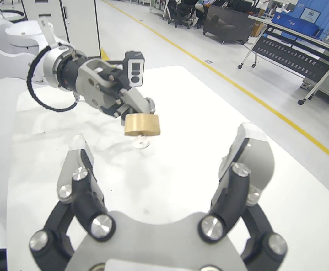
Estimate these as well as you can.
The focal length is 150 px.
Q1. i need the depth for the lock seen at (x=141, y=125)
A1. The camera sees the lock seen at (x=141, y=125) at a depth of 0.19 m.

Q2. From where this photo was taken, how far away is the spot at (x=5, y=184)?
A2. Seen from the camera, the spot at (x=5, y=184) lies at a depth of 0.87 m.

Q3. Estimate the real-world distance between the lock seen at (x=141, y=125) and the spot at (x=129, y=44).
A3. Measured in 3D, the distance from the lock seen at (x=141, y=125) to the spot at (x=129, y=44) is 3.07 m.

Q4. the spot at (x=129, y=44) further than 5 m from cam
(Y/N)
A4. N.

Q5. Range to the spot at (x=201, y=24)?
A5. The depth of the spot at (x=201, y=24) is 4.30 m.

Q6. From where this photo was taken, how far away is the spot at (x=31, y=198)?
A6. In camera coordinates, the spot at (x=31, y=198) has a depth of 0.24 m.

Q7. What's the distance to the spot at (x=226, y=31) from the camera position?
A7. From the lens, the spot at (x=226, y=31) is about 3.38 m away.

Q8. Compute the depth of the spot at (x=268, y=130) in camera coordinates.
A8. The spot at (x=268, y=130) has a depth from the camera of 1.54 m.

